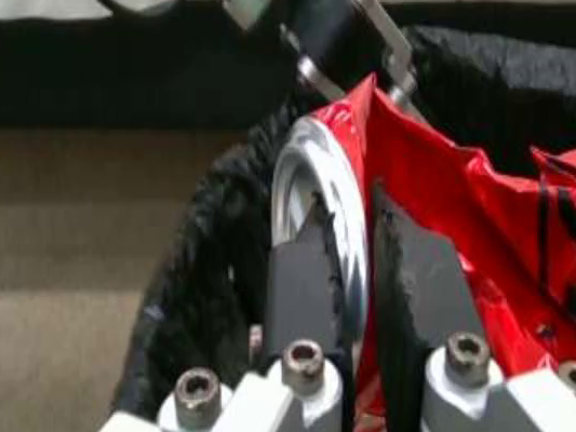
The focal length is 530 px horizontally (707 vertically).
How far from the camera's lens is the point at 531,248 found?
0.14 meters

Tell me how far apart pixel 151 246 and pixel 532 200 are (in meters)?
0.69

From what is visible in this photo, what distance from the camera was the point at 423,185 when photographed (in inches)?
5.68

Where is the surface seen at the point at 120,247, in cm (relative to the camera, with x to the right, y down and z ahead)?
(-24.4, 3.6, 78.1)

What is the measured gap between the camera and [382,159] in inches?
5.62

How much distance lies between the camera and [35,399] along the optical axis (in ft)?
2.23

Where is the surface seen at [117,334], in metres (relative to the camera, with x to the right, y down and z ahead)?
(-0.228, 0.120, 0.712)

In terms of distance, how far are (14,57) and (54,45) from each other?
52mm

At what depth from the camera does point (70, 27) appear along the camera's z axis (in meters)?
0.58

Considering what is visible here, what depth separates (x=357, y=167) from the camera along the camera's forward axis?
125 mm

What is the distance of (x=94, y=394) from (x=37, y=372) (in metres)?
0.09

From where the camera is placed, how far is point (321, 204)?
0.12 m

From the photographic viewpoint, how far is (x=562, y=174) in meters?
0.14

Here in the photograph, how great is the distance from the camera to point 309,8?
0.780 feet

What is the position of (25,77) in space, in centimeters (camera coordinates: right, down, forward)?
(-30.3, -12.0, 62.2)
